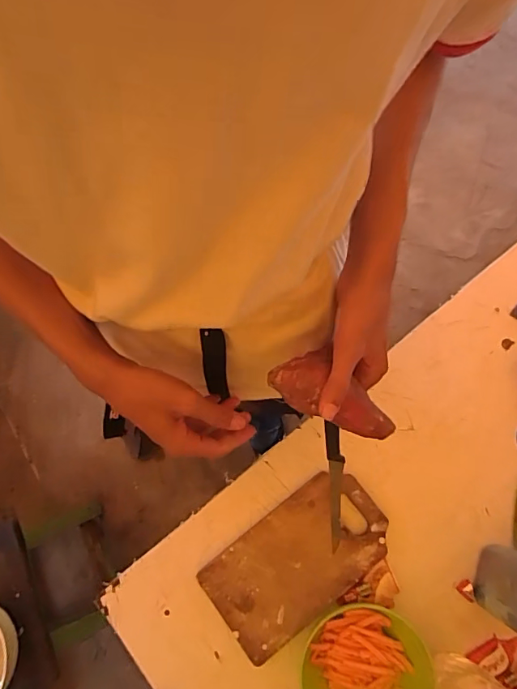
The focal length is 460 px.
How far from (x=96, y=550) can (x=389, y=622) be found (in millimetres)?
904

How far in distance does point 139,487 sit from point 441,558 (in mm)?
961

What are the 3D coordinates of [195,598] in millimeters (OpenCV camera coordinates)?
(-84, 339, 621)

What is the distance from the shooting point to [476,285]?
0.74m

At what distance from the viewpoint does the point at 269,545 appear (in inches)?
24.23

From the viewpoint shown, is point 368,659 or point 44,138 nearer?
point 44,138

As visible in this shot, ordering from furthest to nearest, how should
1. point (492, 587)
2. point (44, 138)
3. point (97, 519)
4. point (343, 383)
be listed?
point (97, 519), point (492, 587), point (343, 383), point (44, 138)

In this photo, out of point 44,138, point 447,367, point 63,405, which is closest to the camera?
point 44,138

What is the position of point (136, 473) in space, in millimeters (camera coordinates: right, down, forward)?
(-361, 382, 1374)

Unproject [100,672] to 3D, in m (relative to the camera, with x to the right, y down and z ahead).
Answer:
(-0.432, 0.893, 1.266)

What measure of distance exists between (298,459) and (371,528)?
0.13 m

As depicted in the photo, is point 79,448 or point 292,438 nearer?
point 292,438

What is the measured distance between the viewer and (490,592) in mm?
563

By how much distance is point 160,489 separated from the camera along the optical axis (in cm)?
138.3

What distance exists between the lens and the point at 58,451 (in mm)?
1387

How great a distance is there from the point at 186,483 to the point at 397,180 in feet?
3.89

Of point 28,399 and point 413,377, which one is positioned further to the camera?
point 28,399

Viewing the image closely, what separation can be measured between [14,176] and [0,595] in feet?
2.89

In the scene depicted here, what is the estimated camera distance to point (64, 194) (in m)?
0.27

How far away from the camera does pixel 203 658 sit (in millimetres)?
599

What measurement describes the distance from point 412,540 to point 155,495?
0.92 m

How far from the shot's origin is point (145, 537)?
133.2cm

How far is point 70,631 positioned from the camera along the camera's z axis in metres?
1.25
